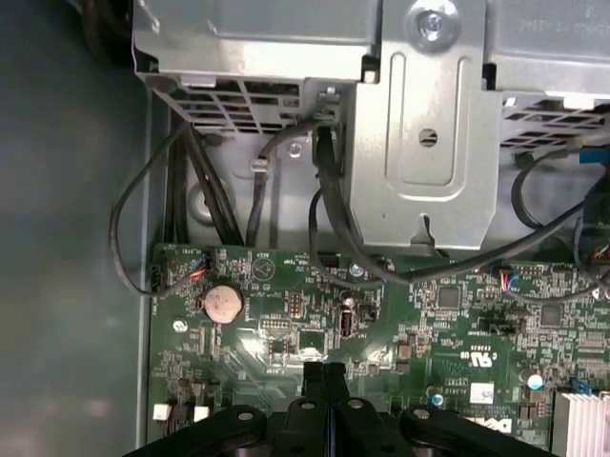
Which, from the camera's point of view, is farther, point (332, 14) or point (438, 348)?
point (438, 348)

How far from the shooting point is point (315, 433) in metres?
0.094

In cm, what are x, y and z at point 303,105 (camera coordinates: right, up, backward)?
(0.0, 5.1, -15.2)

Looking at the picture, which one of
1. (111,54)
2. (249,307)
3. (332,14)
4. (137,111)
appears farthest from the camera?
(249,307)

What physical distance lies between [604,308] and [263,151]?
0.688ft

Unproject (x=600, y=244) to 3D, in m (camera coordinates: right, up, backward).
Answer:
(0.165, -0.006, -0.207)

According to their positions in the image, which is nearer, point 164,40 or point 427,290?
point 164,40

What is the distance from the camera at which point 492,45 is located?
123mm

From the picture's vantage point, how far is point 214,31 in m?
0.122

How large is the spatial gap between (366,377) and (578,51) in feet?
0.565

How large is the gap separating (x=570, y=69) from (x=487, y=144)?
39 millimetres

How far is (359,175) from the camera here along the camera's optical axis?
0.123 metres

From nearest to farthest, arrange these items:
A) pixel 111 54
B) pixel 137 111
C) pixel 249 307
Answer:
1. pixel 111 54
2. pixel 137 111
3. pixel 249 307

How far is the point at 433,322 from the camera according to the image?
8.17 inches

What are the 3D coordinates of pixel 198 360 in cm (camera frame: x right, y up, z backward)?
(-5.7, -7.0, -20.6)

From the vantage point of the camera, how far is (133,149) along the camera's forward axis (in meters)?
0.179

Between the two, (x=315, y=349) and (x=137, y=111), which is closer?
(x=137, y=111)

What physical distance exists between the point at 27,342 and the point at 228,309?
0.322 feet

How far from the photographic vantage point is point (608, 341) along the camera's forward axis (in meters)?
0.209

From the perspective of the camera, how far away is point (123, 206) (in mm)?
167

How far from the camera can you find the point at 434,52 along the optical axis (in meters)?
0.122

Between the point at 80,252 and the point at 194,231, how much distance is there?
83 mm

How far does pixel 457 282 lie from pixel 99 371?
0.594ft
